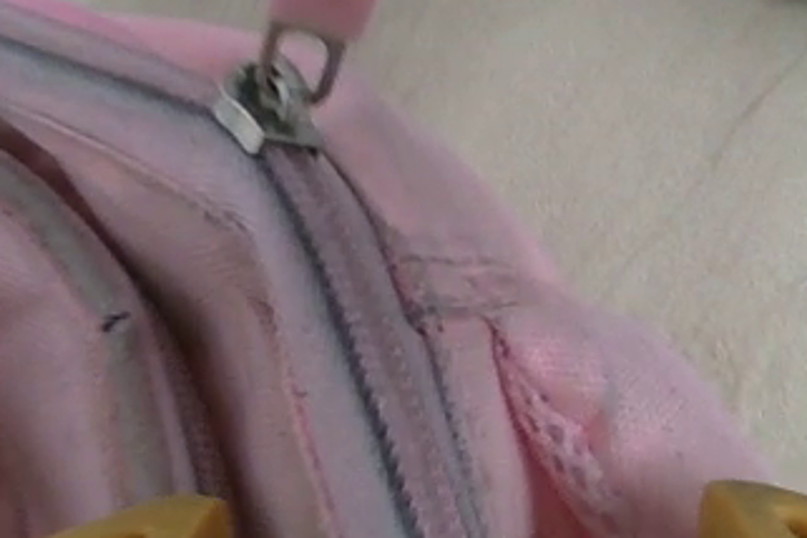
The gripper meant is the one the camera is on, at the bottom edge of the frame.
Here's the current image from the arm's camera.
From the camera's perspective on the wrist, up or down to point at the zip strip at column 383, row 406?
up
